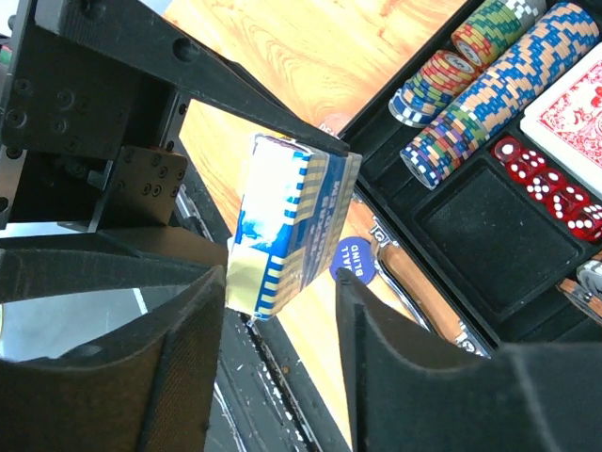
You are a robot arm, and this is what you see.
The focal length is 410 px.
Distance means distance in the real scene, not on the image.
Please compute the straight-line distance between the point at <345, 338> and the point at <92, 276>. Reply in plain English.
In the real scene, the point at <345, 338> and the point at <92, 276> are separated by 10.3 cm, point to point.
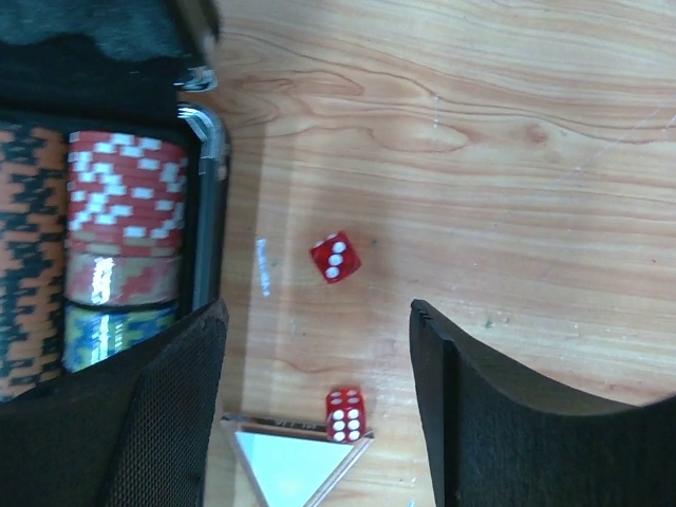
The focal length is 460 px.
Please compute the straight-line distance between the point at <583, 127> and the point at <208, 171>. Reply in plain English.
In the real scene, the point at <583, 127> and the point at <208, 171> are separated by 16.5 cm, point to point.
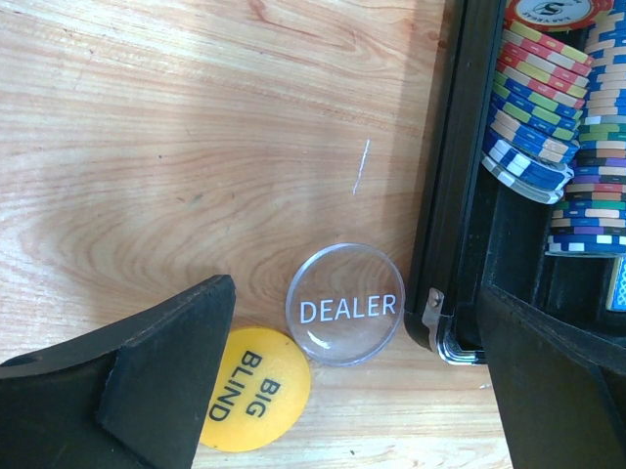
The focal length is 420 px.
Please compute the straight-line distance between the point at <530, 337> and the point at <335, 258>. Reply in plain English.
In the real scene, the point at <530, 337> and the point at <335, 258> are separated by 8.4 cm, point to point.
